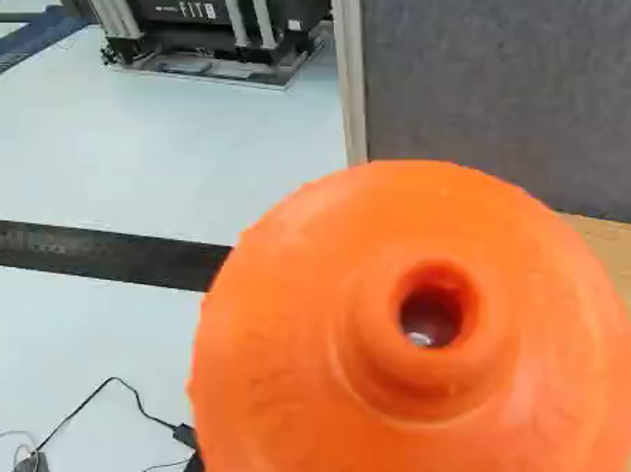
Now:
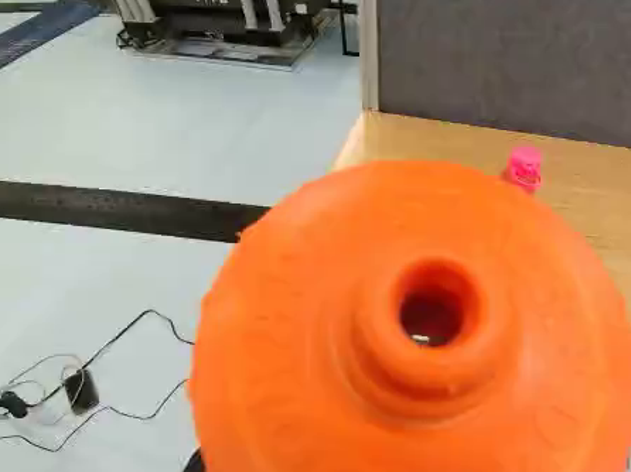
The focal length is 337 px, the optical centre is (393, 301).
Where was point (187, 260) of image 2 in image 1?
[159, 315]
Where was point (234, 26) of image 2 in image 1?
[224, 42]
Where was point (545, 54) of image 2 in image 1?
[576, 124]
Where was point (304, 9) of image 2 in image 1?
[298, 25]
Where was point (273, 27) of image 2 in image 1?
[265, 44]
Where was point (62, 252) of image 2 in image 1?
[24, 303]
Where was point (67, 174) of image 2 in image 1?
[36, 209]
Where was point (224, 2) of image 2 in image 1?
[212, 17]
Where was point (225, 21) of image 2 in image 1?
[215, 37]
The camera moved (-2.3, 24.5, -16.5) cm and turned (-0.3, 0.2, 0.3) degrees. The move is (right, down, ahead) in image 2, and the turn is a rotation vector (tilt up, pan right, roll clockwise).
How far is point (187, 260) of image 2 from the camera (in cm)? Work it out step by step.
In image 1: (159, 315)
Lens distortion: small
With the camera's turn undone = (159, 315) rotated by (0.3, -0.2, -0.3) degrees = (157, 314)
Shift in y = 314 - 260 = 54 px
Pixels from centre = 314 - 301 = 13 px
Depth = (focal length · move down - pixels from centre · move ahead) / shift = (337 · 24.5 - 13 · (-16.5)) / 54 = (8256.5 - (-214.5)) / 54 = 8471 / 54 = 156.9 cm
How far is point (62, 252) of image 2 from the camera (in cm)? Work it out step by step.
In image 1: (24, 303)
Lens distortion: too large to triangulate
Depth by eye ≈ 158.5 cm
